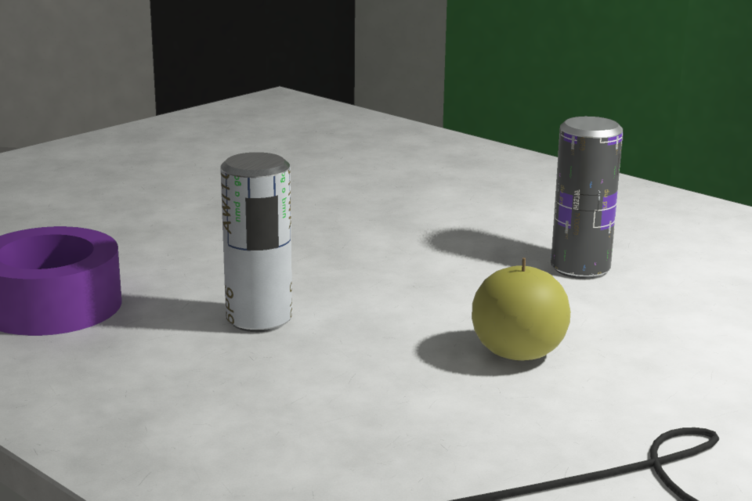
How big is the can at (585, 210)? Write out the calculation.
True span ≈ 14.0 cm
Edges: (581, 278), (592, 116)
Span in pixels = √((592 - 581)² + (278 - 116)²) = 162 px
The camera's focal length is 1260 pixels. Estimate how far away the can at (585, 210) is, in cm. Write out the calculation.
Depth = focal length × true span / span in pixels = 1260 × 14.0 / 162 = 108.9 cm
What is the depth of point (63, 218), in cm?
122.1
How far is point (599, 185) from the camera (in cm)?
106.1
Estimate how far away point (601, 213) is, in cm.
107.1
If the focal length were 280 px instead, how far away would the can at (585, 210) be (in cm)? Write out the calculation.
Depth = focal length × true span / span in pixels = 280 × 14.0 / 162 = 24.2 cm
